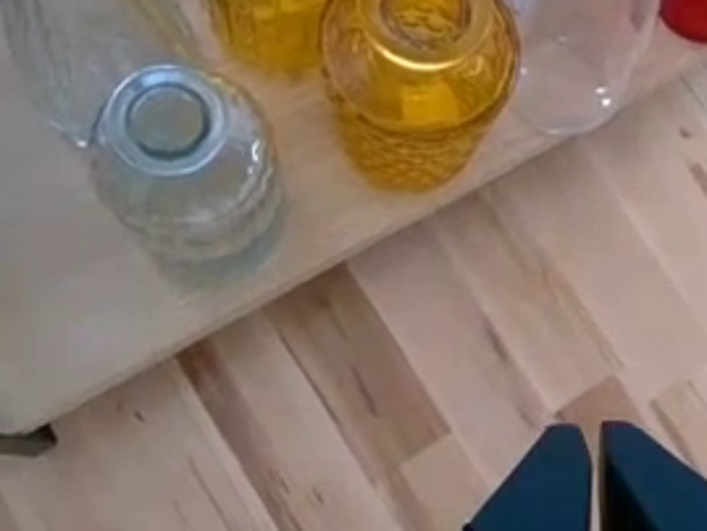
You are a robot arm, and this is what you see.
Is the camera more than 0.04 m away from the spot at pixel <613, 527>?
Yes

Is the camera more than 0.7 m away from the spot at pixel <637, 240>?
No

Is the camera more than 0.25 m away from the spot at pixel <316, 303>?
Yes

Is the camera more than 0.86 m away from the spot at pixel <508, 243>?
No

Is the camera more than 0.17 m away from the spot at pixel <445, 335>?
Yes

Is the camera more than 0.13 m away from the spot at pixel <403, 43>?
Yes

